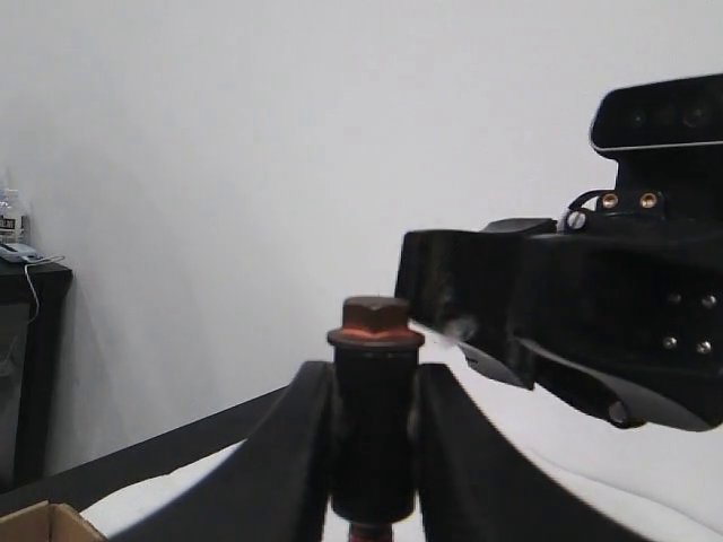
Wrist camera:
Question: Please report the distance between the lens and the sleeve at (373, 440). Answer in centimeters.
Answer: 10

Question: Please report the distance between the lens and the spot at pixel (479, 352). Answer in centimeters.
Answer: 16

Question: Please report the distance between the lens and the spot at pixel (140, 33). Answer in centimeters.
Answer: 103

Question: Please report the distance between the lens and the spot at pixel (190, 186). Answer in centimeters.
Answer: 102

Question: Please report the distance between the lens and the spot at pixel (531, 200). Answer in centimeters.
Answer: 66

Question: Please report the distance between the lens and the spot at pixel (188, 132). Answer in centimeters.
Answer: 100

